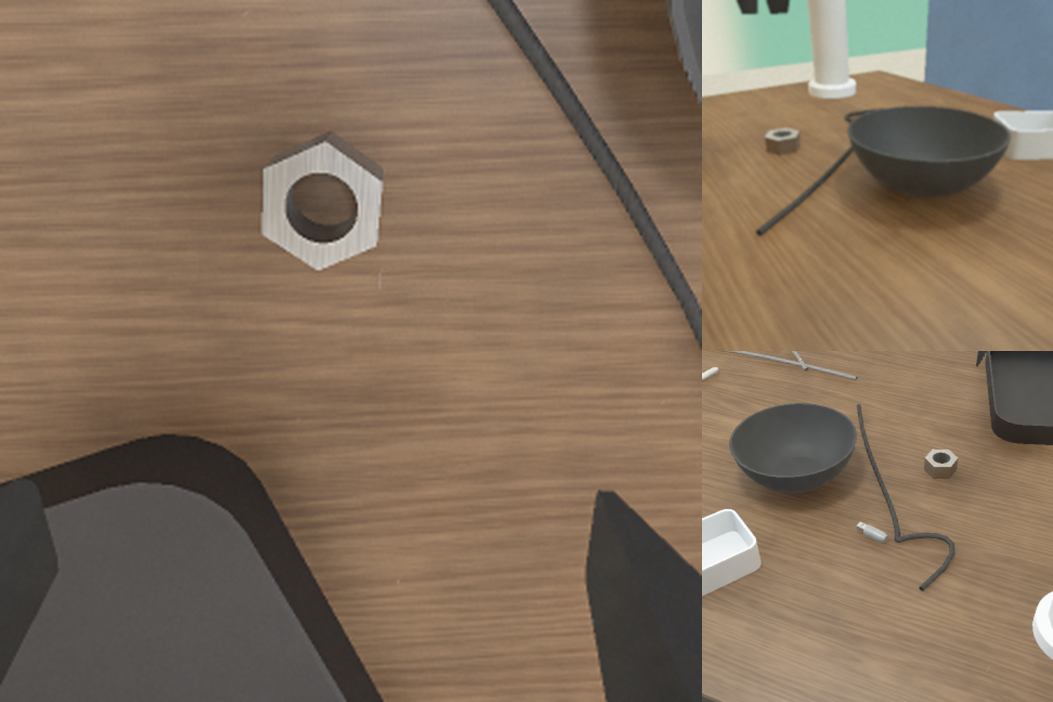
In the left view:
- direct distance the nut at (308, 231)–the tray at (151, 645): 9 in
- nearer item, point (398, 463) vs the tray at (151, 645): point (398, 463)
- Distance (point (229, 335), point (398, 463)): 4 in
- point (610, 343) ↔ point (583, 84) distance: 4 in
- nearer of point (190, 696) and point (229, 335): point (229, 335)
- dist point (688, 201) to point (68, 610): 13 in
